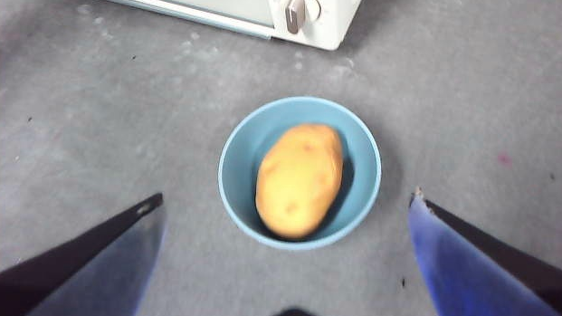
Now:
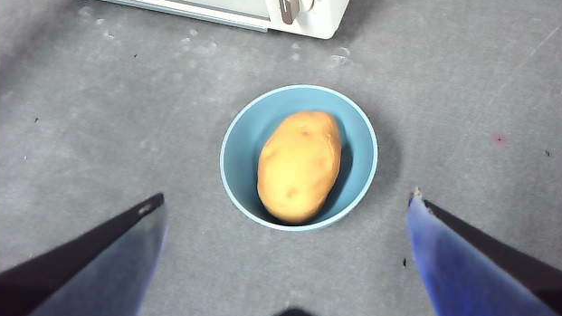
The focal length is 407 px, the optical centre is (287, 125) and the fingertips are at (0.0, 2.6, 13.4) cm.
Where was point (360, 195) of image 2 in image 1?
[361, 212]
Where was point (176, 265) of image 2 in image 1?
[168, 276]
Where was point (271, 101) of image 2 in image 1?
[272, 112]
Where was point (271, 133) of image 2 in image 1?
[271, 145]
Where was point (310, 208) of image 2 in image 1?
[310, 224]
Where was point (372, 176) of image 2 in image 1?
[373, 194]
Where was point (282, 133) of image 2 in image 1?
[283, 146]
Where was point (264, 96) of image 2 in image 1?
[266, 107]
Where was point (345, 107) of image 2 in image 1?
[347, 121]
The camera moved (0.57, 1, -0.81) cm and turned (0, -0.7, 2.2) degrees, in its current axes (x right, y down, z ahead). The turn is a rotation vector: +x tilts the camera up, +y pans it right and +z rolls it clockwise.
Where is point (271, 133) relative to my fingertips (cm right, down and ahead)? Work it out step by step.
Same point in image 1: (271, 145)
Lens distortion: small
Corrected for the turn = (271, 145) rotated by (0, 0.7, -2.2) degrees = (277, 145)
Parallax in y = 145 − 133 = 12 px
Pixels from centre = 145 − 125 = 20 px
Depth = (focal length × move down − pixels from centre × move ahead) / parallax = (407 × 1 − 20 × (-0.81)) / 12 = (407 − (-16.2)) / 12 = 423.2 / 12 = 35.3 cm
Right of the camera = (x − centre x) × depth / focal length = (271 − 287) × 35.3 / 407 = -1.4 cm
Down from the camera = (y − centre y) × depth / focal length = (133 − 125) × 35.3 / 407 = 0.7 cm
From the fingertips = (right, down, depth) − fingertips = (-1.4, 0.7, 35.3) − (0.0, 2.6, 13.4) = (-1.4, -1.9, 21.9) cm
Would the fingertips close on that exact spot? no
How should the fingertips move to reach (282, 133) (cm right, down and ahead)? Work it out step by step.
Same point in image 1: (283, 146)
Lens distortion: small
Corrected for the turn = (283, 146) rotated by (0, 0.7, -2.2) degrees = (289, 146)
Parallax in y = 146 − 133 = 13 px
Pixels from centre = 146 − 125 = 21 px
Depth = (focal length × move down − pixels from centre × move ahead) / parallax = (407 × 1 − 21 × (-0.81)) / 13 = (407 − (-17.01)) / 13 = 424.01 / 13 = 32.6 cm
Right of the camera = (x − centre x) × depth / focal length = (282 − 287) × 32.6 / 407 = -0.4 cm
Down from the camera = (y − centre y) × depth / focal length = (133 − 125) × 32.6 / 407 = 0.6 cm
From the fingertips = (right, down, depth) − fingertips = (-0.4, 0.6, 32.6) − (0.0, 2.6, 13.4) = (-0.4, -2.0, 19.2) cm
Would the fingertips close on that exact spot? no
